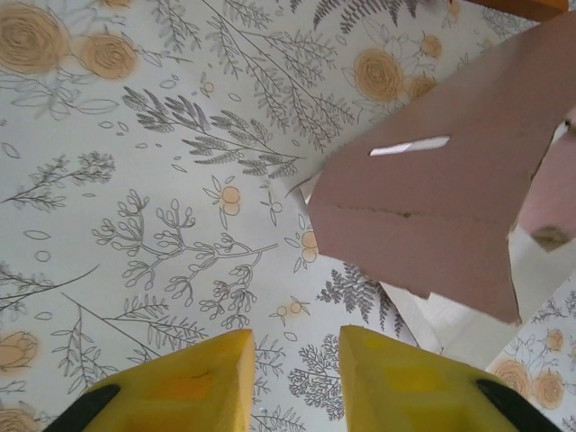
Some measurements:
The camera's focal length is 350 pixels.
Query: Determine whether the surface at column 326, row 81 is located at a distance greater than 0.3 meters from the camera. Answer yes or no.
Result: No.
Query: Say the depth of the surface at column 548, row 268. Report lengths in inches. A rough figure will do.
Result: 11 inches.
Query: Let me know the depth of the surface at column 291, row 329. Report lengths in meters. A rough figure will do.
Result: 0.22 meters.
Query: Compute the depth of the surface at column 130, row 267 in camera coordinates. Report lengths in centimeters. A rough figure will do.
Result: 19 centimeters.
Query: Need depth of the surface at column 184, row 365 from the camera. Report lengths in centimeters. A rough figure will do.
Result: 7 centimeters.
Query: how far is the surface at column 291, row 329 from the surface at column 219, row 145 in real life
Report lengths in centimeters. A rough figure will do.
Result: 12 centimeters.
